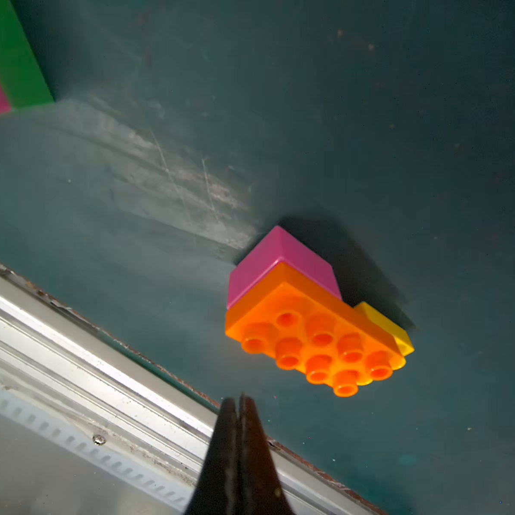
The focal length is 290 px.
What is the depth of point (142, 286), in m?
0.146
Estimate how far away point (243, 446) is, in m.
0.077
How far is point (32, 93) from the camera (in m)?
0.098
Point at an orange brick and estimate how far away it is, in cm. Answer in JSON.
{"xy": [288, 320], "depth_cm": 10.0}
